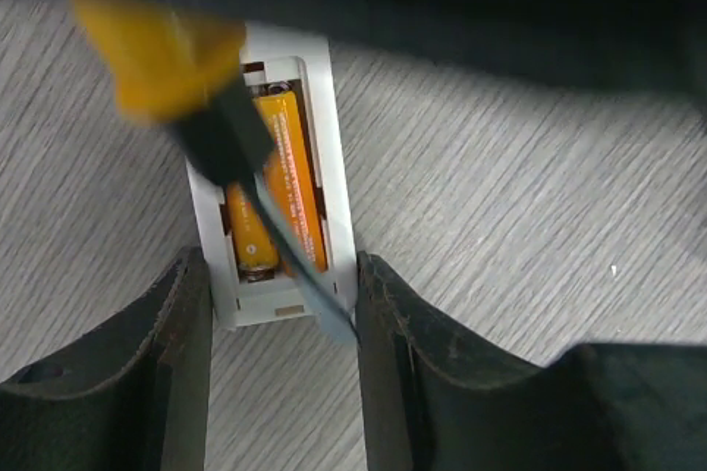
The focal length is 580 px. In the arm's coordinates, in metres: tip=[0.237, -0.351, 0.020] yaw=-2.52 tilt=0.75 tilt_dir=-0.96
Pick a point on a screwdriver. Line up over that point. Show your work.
Screwdriver: at (172, 62)
Where the gripper would land: (286, 264)
Error right in the image ≈ -0.014 m
Error up in the image ≈ 0.044 m
Image right, in the arm's axes = (cos(yaw), sin(yaw)) = (cos(-2.52), sin(-2.52)) = (-0.813, -0.582)
Image up, in the arm's axes = (-sin(yaw), cos(yaw)) = (0.582, -0.813)
Move = error right · image right + error up · image up = -0.014 · (-0.813, -0.582) + 0.044 · (0.582, -0.813) = (0.037, -0.028) m
Goal = tip + move = (0.237, -0.351) + (0.037, -0.028) = (0.274, -0.379) m
Length of the move = √(0.037² + (-0.028)²) = 0.046 m
Already lined up (within 0.02 m)? 0.046 ≥ 0.02, so no
